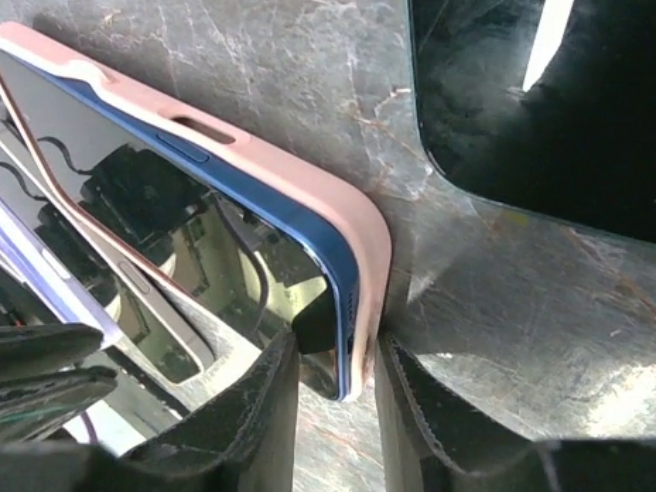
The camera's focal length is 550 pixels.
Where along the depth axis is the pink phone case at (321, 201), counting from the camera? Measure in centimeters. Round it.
12 cm.
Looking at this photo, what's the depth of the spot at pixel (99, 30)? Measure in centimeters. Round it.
15 cm.
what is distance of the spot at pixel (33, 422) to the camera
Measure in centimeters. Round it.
15 cm.
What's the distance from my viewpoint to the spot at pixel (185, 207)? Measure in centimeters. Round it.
15 cm.
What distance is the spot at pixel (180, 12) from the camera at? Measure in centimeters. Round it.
13 cm.
